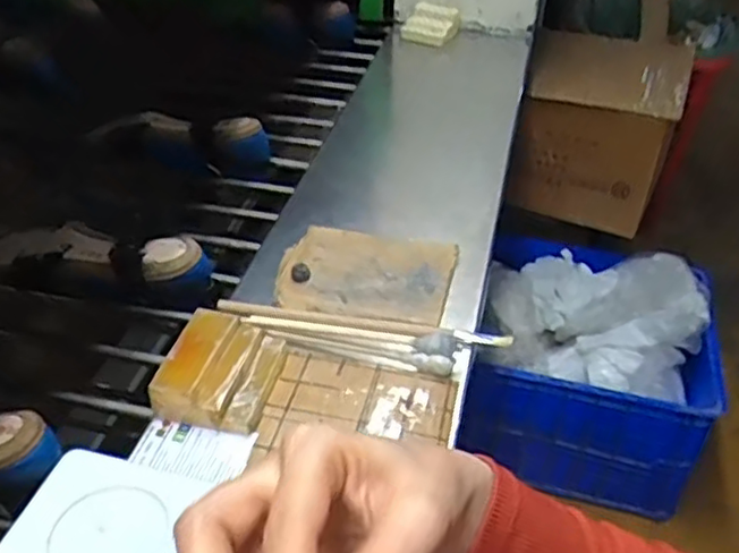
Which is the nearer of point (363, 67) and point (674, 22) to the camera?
point (363, 67)

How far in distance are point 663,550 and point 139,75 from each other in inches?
52.42

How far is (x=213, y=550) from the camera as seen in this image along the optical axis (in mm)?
237

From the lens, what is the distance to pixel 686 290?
1.452 meters

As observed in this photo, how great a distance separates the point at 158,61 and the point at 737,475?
143.4 cm

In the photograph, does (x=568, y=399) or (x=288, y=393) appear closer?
(x=288, y=393)

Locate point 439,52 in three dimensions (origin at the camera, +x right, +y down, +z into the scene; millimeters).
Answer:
(116, -373, 1243)

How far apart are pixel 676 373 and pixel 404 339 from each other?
2.942 ft

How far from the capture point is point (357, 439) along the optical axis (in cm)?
27.4

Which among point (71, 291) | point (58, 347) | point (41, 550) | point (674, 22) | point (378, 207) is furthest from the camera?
point (674, 22)

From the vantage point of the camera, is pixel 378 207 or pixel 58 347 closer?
pixel 378 207

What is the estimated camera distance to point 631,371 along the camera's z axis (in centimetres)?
133.0

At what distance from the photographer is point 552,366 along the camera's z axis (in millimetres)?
1370

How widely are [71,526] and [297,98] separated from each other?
35.41 inches

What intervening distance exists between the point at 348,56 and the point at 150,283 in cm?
72.8

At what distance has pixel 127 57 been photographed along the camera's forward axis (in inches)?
56.37

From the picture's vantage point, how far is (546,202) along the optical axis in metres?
1.543

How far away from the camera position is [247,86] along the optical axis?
135.5 cm

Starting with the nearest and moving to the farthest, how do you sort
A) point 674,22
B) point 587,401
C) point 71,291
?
point 71,291
point 587,401
point 674,22

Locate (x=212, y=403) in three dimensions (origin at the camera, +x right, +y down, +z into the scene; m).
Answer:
(-0.121, 0.099, 0.577)

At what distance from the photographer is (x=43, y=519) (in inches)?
15.96

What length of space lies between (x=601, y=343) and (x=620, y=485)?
0.286 meters

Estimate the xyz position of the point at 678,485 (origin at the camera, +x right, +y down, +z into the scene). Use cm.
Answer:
(58.4, 39.6, 141.4)
